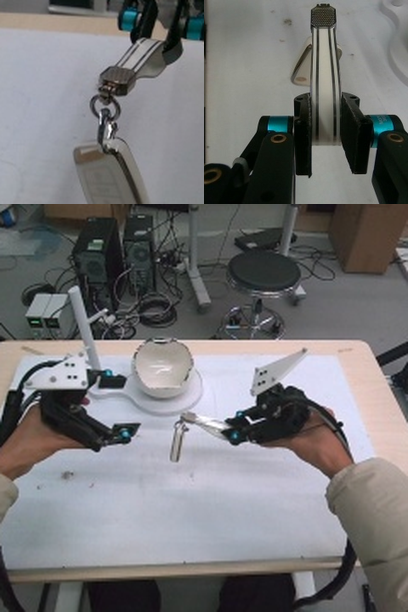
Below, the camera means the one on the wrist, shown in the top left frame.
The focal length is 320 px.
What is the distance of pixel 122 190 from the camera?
191 millimetres

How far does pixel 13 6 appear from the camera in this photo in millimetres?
2364

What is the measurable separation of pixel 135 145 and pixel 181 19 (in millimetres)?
186

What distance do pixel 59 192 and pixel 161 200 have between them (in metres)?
0.100

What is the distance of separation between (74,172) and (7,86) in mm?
192

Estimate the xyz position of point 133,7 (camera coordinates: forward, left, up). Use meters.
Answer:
(0.244, -0.022, 0.069)

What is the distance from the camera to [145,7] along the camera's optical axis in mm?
239

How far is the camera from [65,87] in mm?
460

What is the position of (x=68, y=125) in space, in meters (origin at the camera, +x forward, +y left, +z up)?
(0.396, 0.043, -0.029)

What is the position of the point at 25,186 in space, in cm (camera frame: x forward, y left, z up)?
(31.8, 8.1, -8.8)

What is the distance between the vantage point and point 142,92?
1.505 ft

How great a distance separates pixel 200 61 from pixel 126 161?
38.1 cm

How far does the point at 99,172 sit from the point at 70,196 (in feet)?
0.448

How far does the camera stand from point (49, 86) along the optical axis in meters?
0.461

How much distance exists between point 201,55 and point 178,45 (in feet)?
1.094

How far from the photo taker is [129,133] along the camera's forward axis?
39.1 centimetres

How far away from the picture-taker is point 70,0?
218.4cm

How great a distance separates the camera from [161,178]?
13.40 inches
